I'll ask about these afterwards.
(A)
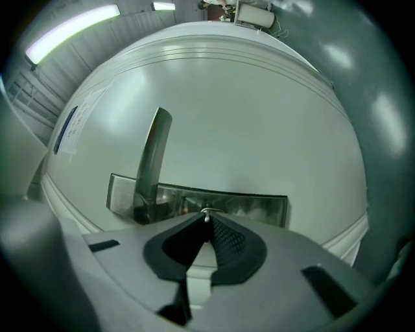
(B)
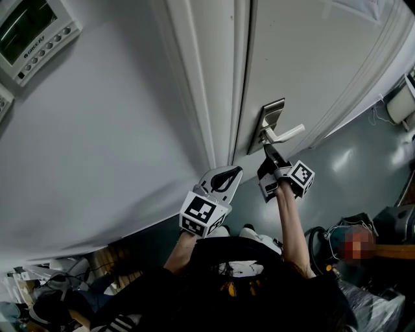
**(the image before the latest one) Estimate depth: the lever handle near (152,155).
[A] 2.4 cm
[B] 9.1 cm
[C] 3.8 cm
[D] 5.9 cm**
[B] 9.1 cm

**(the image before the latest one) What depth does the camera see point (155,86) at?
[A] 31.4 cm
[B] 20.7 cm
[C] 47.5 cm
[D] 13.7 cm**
[B] 20.7 cm

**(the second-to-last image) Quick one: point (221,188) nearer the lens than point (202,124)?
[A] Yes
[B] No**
[A] Yes

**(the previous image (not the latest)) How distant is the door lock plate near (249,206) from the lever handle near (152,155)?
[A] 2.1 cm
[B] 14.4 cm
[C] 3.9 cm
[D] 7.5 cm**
[B] 14.4 cm

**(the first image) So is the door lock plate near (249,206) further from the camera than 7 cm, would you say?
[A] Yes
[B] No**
[A] Yes

